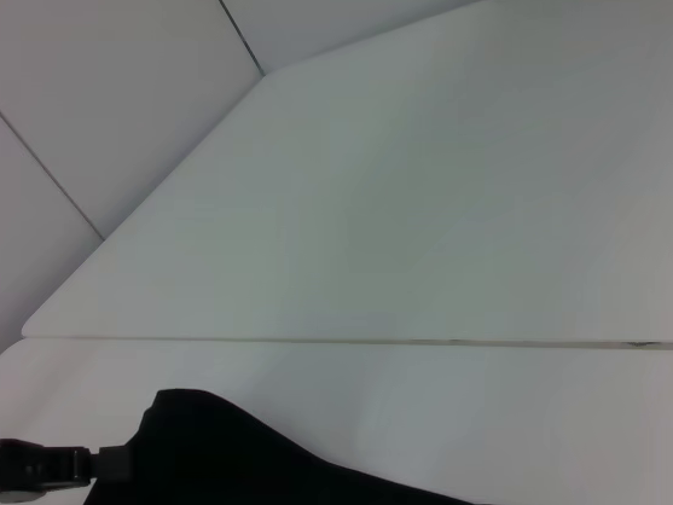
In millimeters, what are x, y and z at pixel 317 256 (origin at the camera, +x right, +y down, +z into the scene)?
(-17, 4, 646)

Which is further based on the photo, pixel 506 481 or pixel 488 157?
pixel 488 157

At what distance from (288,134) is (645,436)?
665 mm

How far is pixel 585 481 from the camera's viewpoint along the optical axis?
1.142 ft

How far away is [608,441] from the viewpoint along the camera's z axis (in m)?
0.359

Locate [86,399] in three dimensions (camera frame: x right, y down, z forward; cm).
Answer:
(-22.1, 13.0, 65.1)

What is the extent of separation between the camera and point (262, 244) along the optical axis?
720 millimetres

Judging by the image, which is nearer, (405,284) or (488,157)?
(405,284)

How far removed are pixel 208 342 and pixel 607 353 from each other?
33.9 centimetres

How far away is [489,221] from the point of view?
557 mm

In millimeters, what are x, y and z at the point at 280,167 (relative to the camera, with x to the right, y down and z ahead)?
(-65, -100, 857)

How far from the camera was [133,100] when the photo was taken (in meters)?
1.016

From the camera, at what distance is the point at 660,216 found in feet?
1.536

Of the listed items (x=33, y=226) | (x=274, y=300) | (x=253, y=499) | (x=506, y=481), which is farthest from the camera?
(x=33, y=226)

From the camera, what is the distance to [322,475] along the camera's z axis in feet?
1.426

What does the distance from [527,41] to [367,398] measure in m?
0.493

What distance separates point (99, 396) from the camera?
64.2 centimetres

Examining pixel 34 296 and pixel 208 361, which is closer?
pixel 208 361

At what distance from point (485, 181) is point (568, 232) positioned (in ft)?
0.396

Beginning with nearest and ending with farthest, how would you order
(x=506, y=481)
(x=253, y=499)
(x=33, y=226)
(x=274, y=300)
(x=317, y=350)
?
(x=506, y=481) → (x=253, y=499) → (x=317, y=350) → (x=274, y=300) → (x=33, y=226)

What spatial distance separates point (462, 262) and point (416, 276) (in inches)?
1.43

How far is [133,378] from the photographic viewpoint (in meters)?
0.639

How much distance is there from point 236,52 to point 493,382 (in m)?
0.854
